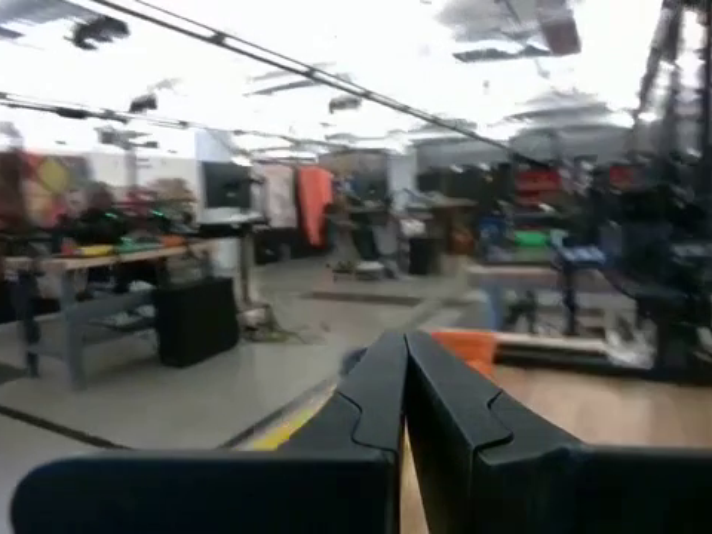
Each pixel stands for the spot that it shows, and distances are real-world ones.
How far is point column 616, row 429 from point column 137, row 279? 3.77 m
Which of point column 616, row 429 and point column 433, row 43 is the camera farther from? point column 433, row 43
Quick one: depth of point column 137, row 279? 3.74 m
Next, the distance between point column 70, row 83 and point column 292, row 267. 2.95 m
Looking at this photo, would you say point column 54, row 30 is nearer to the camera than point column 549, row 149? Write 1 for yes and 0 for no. 1
